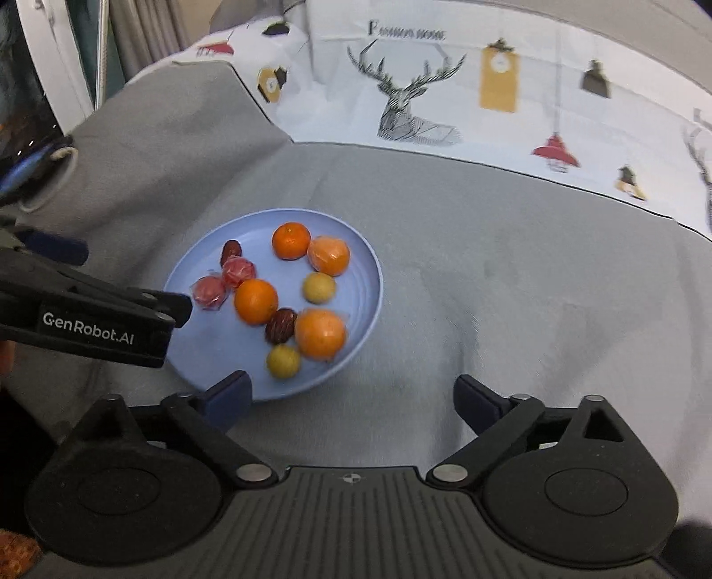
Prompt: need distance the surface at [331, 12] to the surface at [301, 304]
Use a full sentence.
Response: The straight-line distance between the surface at [331, 12] and the surface at [301, 304] is 50.6 centimetres.

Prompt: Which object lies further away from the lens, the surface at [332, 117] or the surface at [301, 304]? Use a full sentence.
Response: Between the surface at [332, 117] and the surface at [301, 304], the more distant from the lens is the surface at [332, 117].

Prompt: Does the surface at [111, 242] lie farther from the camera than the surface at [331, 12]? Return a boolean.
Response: false

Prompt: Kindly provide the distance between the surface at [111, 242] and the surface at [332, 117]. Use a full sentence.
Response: The segment joining the surface at [111, 242] and the surface at [332, 117] has a length of 38.7 centimetres.

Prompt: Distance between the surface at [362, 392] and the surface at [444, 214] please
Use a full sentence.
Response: The straight-line distance between the surface at [362, 392] and the surface at [444, 214] is 21.6 centimetres.

